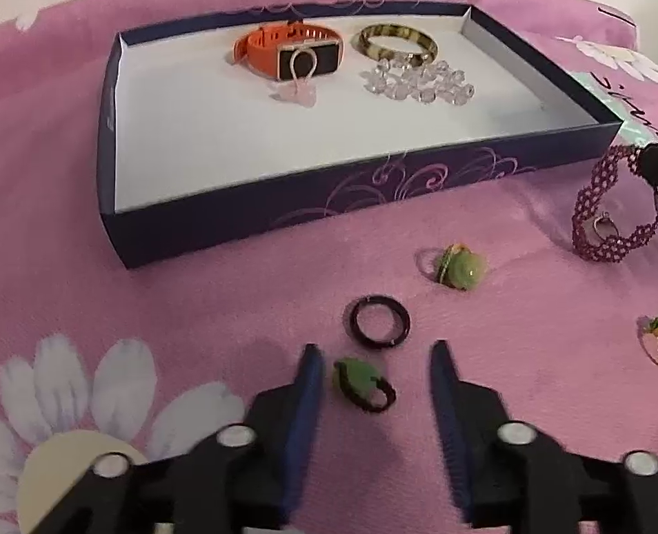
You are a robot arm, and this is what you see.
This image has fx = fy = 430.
Report the depth value at the point at (600, 71). [inches] Number only.

13.2

So which is further, the point at (276, 256) or the point at (24, 95)?

point at (24, 95)

Please give distance of the point at (24, 95) from the point at (276, 256). [inches] Number only.

10.3

The point at (474, 424) or the point at (96, 305): which one is nearer the camera?

point at (474, 424)

Need depth of the point at (210, 321) from the camera. [inches] Number only.

5.9

Could you estimate how far the point at (81, 424) is from the camera? [inches] Number only.

4.8

how far the point at (600, 71) from the point at (81, 424)
[inches] Number only.

19.4

